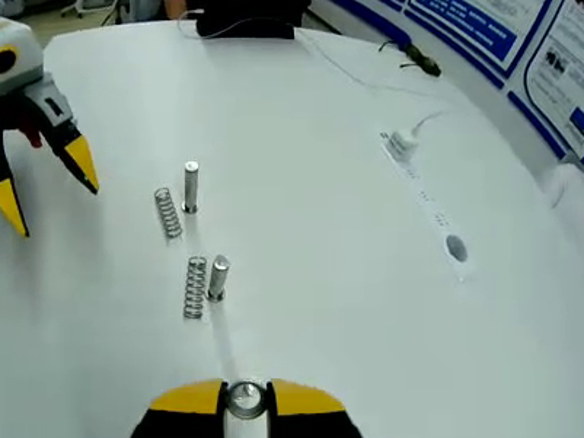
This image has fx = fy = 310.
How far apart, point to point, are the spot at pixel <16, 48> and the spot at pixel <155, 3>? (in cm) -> Approx. 100.8 cm.
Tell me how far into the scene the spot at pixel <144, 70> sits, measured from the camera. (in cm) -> Approx. 42.1 cm.
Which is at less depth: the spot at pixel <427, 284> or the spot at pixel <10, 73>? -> The spot at pixel <10, 73>.
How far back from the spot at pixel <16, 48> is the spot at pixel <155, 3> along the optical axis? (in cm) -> Approx. 70.6 cm.
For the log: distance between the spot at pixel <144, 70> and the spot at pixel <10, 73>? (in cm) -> Approx. 30.6 cm.
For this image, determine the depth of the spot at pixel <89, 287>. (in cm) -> Approx. 21.1 cm.
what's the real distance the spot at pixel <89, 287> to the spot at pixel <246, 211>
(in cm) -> Approx. 16.7 cm.
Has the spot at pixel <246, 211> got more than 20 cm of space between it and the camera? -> Yes.
